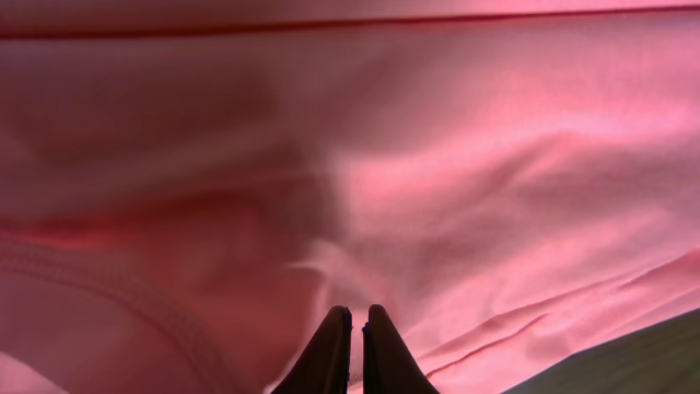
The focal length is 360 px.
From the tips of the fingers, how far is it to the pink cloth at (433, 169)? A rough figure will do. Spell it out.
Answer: fifty millimetres
